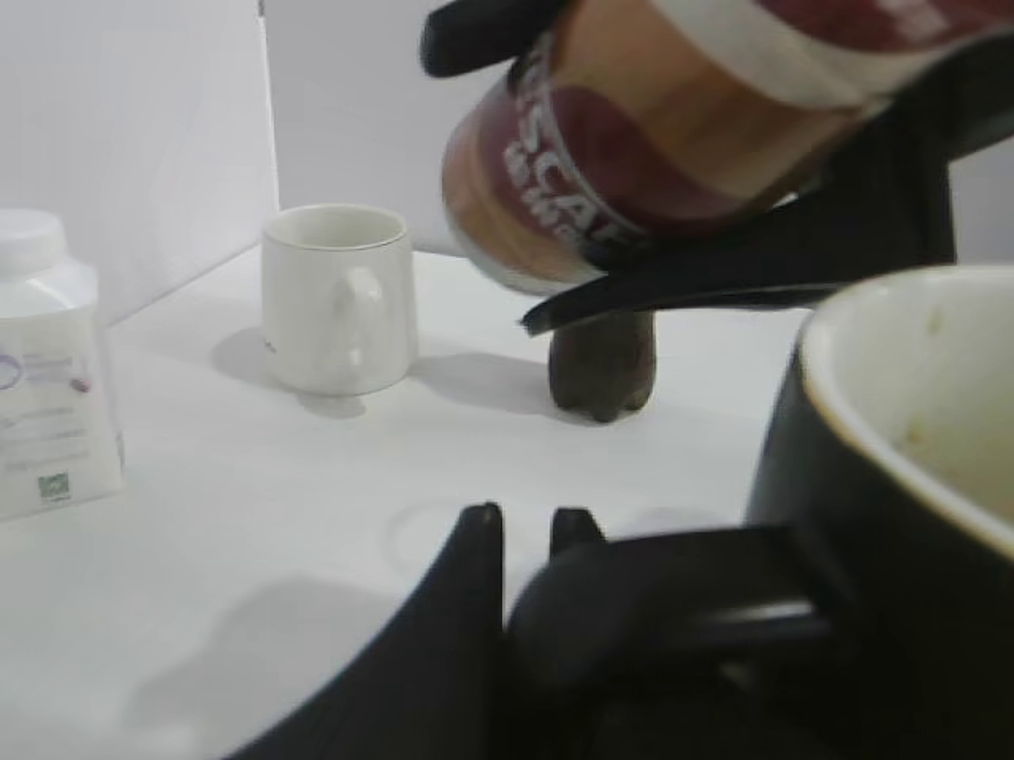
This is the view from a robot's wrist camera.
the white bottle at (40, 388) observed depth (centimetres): 31.2
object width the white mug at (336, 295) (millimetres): 84
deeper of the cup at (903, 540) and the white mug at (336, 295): white mug
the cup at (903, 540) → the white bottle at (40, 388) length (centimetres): 32.9
